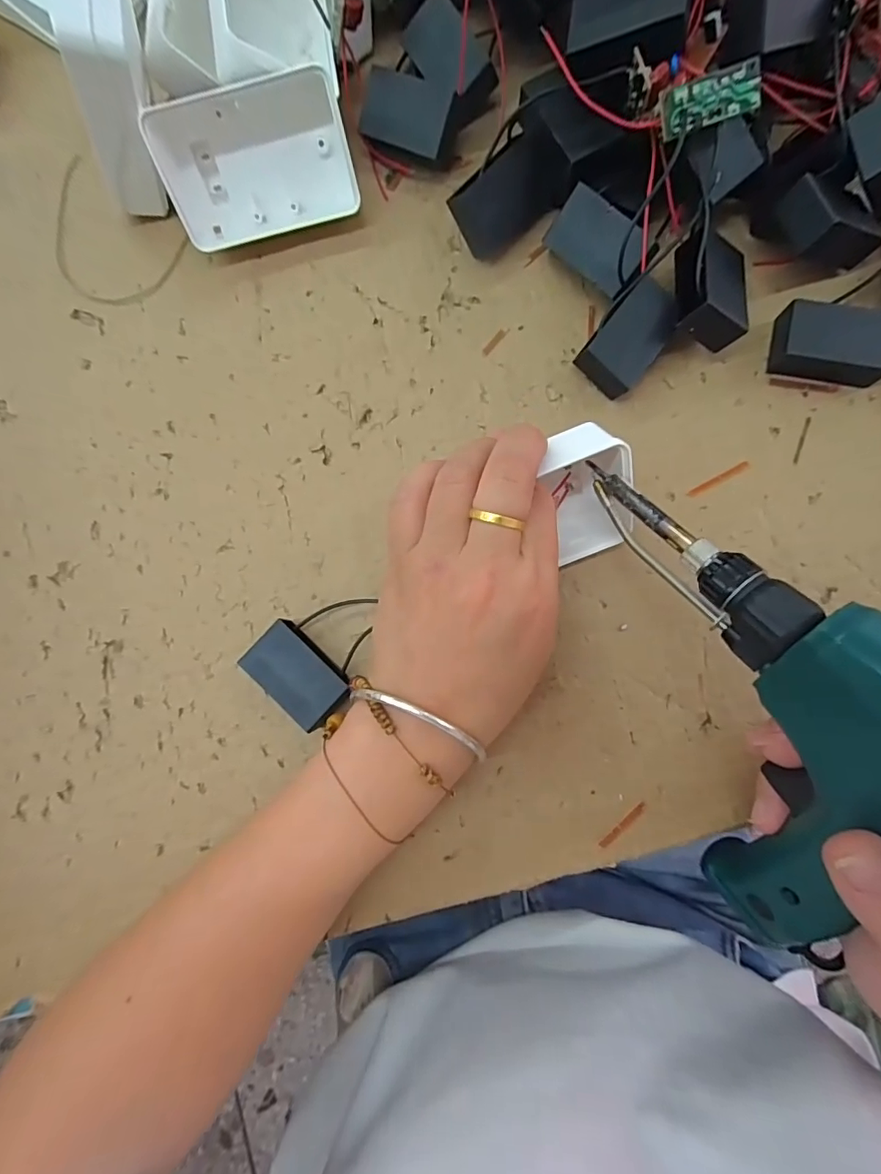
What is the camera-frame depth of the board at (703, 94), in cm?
20.7
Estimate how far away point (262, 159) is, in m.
0.24
